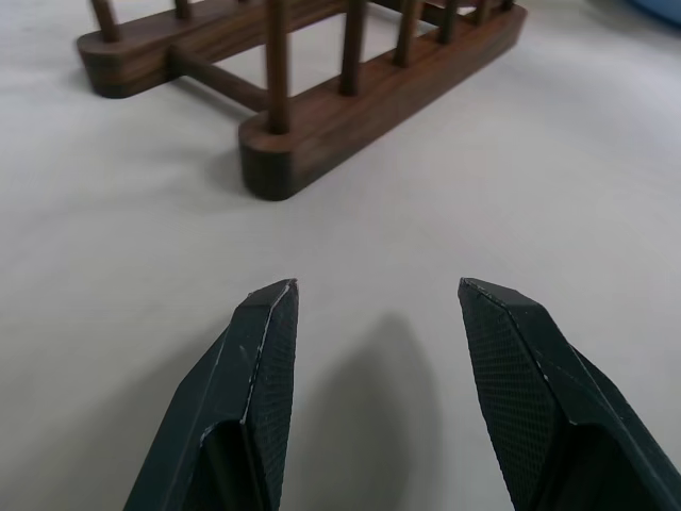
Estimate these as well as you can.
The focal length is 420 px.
Q: Which is the more faraway one, the surface at <205, 388> or the surface at <155, 376>?
A: The surface at <155, 376>.
Q: Verify: the surface at <121, 401> has smaller depth from the camera than the surface at <527, 320>. Yes or no?
A: No.
Q: Find the depth of the surface at <380, 319>. In cm, please.
A: Roughly 11.8 cm.
Q: Can you measure the surface at <380, 319> to the surface at <527, 320>? In cm, please.
A: Roughly 5.0 cm.
Q: I'd like the distance from the camera to the surface at <338, 459>. In cm, please.
A: Roughly 9.2 cm.
Q: In this picture, how far from the camera is the surface at <492, 83>? In cm, please.
A: Roughly 22.4 cm.
